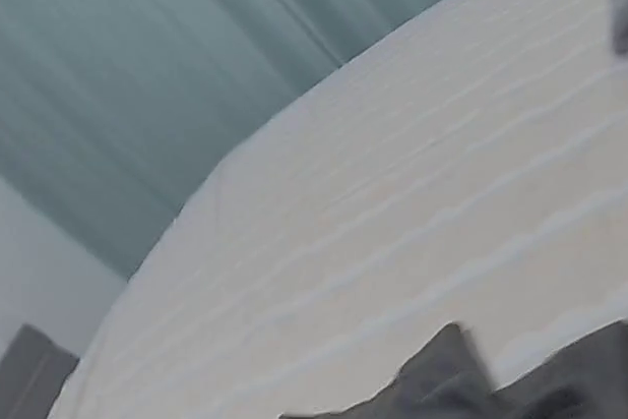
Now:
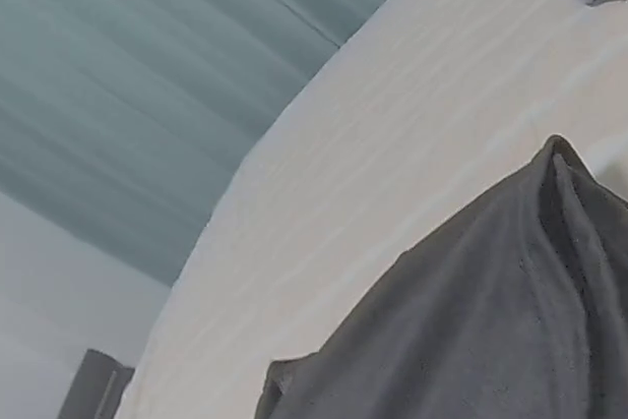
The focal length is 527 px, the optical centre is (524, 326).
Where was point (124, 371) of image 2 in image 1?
[63, 357]
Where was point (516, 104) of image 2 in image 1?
[577, 187]
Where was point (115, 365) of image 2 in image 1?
[52, 347]
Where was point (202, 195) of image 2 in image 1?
[171, 187]
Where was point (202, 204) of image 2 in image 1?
[169, 196]
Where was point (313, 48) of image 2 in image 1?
[312, 59]
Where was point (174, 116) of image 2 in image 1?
[158, 101]
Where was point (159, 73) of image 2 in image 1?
[151, 55]
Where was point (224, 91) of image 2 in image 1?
[213, 85]
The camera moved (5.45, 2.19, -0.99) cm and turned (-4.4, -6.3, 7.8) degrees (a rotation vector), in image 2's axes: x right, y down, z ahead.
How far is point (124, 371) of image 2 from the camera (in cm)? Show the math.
Match in image 1: (63, 357)
Lens distortion: too large to triangulate
Estimated depth ~ 202.9 cm
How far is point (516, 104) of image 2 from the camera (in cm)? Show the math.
Match in image 1: (577, 187)
Lens distortion: too large to triangulate
Estimated depth ~ 30.1 cm
